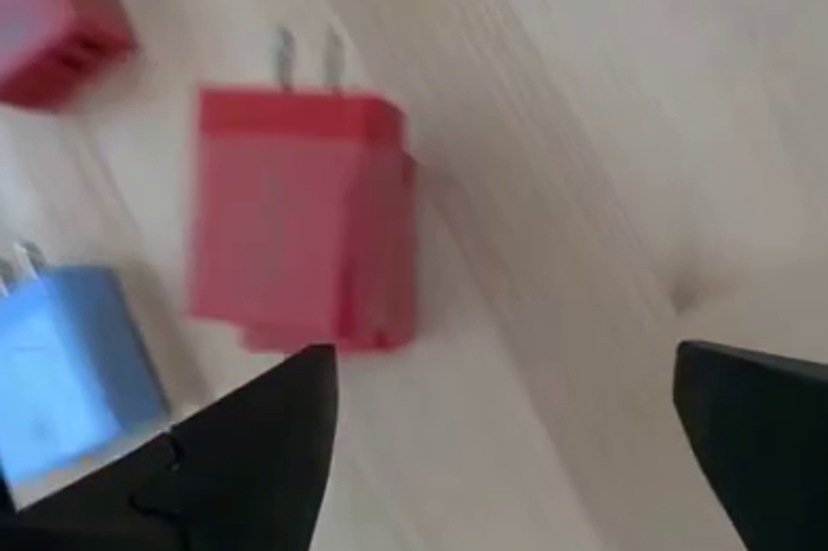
Query: If the next step is backing off from the red plug block at <37, 18>, which way, left or right in the camera image, should the gripper head?
Result: Right
Query: Viewed in portrait after an anticlockwise quarter-turn, does the blue block at <60, 378> lie toward the top or bottom?
Result: Bottom
